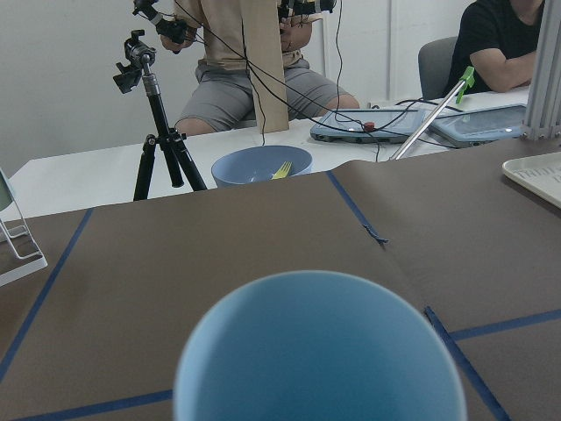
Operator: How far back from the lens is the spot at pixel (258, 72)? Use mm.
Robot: It's about 1189 mm away.
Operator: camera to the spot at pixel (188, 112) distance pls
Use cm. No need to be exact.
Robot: Maybe 141 cm.
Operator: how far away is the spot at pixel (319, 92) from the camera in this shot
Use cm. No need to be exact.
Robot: It's 146 cm away.
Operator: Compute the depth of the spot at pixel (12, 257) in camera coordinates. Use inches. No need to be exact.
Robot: Around 21 in.
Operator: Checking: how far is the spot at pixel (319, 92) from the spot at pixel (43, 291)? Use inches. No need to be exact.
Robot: Looks like 47 in.
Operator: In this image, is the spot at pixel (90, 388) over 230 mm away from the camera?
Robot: yes
